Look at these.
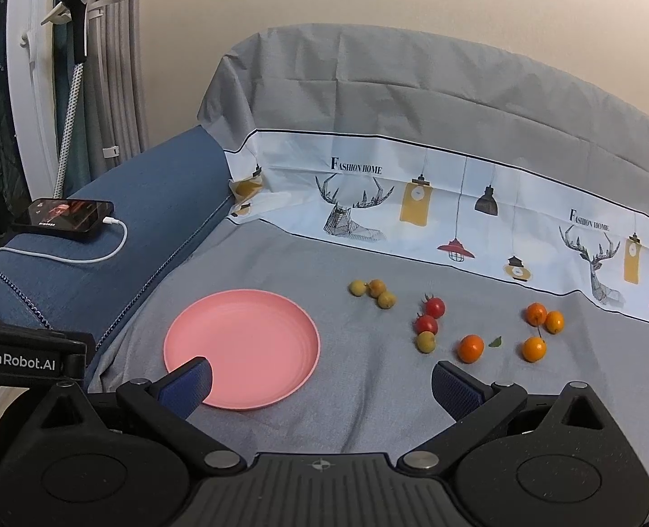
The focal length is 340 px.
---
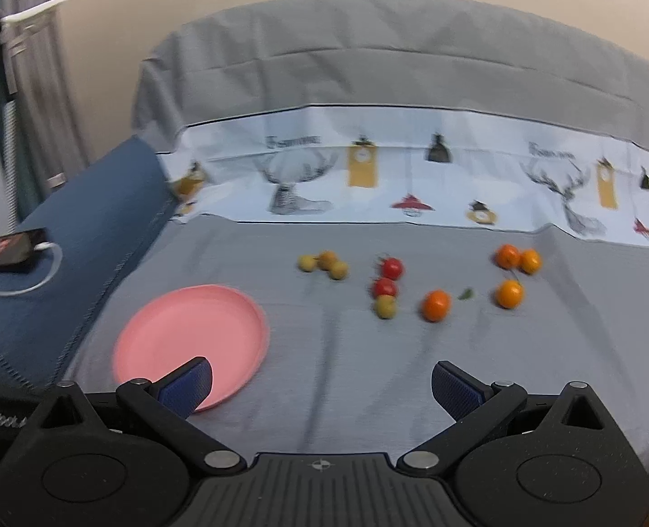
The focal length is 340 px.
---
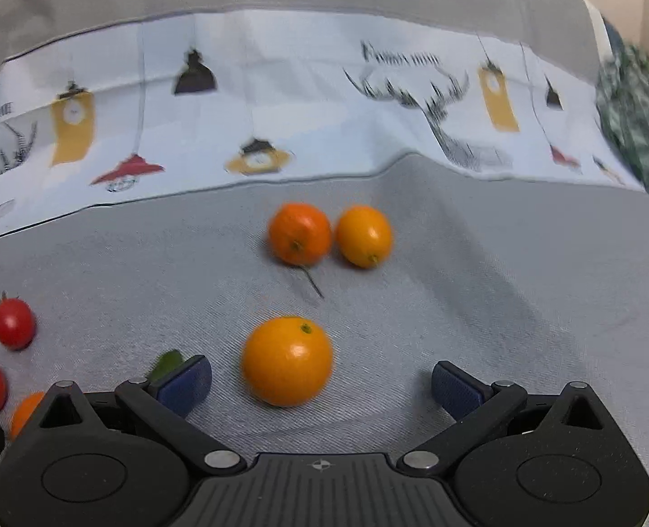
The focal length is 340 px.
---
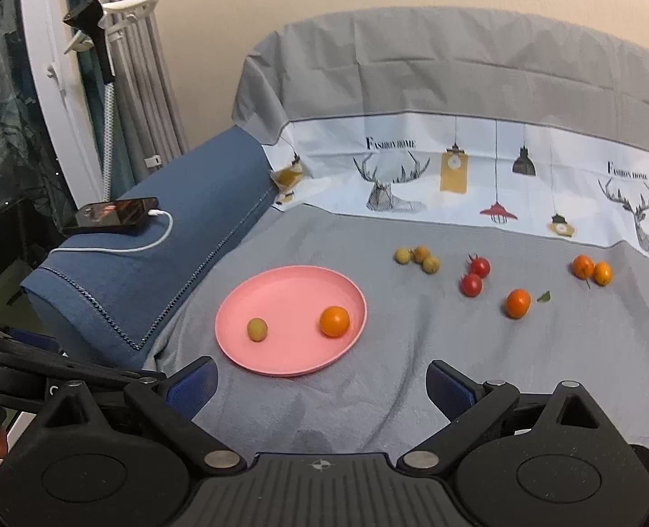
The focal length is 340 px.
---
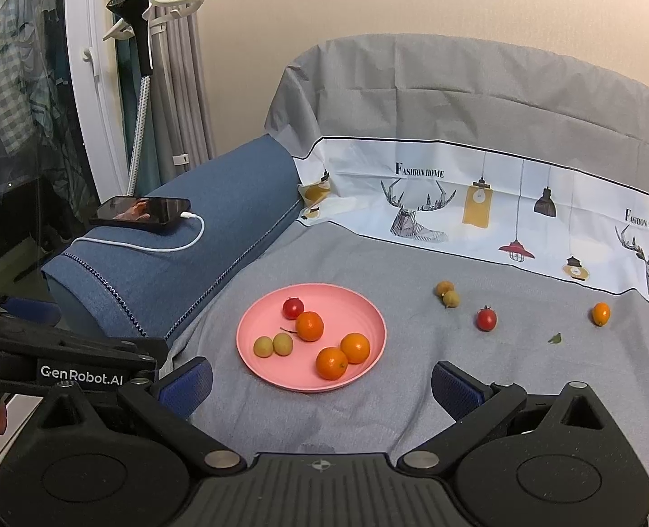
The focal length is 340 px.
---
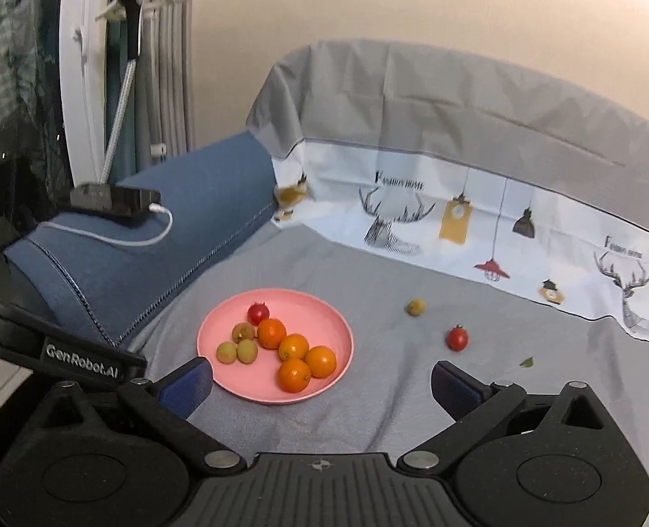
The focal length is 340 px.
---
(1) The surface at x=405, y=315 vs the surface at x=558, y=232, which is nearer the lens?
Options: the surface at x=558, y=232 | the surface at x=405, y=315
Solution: the surface at x=405, y=315
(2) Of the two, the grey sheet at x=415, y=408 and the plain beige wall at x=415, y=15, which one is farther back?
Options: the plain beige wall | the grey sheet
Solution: the plain beige wall
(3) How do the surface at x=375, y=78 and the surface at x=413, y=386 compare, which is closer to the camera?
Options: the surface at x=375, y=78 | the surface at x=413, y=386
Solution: the surface at x=413, y=386
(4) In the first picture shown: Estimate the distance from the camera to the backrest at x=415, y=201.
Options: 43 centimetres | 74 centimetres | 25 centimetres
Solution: 74 centimetres
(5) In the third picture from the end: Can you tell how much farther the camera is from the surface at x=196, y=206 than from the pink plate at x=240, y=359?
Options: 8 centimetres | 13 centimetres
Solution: 13 centimetres
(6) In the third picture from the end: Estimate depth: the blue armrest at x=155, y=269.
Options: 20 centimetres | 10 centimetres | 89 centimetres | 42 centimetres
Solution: 42 centimetres
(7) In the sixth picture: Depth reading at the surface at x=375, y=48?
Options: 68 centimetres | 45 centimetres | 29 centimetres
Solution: 68 centimetres
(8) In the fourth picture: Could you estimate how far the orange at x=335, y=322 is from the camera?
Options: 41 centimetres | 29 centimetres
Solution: 41 centimetres
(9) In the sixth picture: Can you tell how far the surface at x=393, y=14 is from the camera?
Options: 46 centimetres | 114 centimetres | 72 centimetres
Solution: 72 centimetres
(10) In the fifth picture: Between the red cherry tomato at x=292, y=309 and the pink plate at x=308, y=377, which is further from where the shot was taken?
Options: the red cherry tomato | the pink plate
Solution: the red cherry tomato
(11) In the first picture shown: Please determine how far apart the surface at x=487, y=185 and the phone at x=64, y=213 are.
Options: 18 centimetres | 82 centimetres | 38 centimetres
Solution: 82 centimetres
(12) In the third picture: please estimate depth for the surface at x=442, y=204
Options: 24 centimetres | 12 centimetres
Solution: 24 centimetres
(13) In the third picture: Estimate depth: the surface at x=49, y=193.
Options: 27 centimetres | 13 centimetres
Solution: 27 centimetres
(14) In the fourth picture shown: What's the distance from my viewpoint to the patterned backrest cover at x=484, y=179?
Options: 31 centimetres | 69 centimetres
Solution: 69 centimetres
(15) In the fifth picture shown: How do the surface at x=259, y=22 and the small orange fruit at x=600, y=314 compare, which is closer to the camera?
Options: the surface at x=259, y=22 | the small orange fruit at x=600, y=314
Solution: the small orange fruit at x=600, y=314
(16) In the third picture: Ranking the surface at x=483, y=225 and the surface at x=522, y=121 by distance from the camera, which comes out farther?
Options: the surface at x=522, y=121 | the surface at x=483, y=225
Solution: the surface at x=522, y=121
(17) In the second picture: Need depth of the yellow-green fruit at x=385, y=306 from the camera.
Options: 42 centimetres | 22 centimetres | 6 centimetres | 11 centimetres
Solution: 42 centimetres
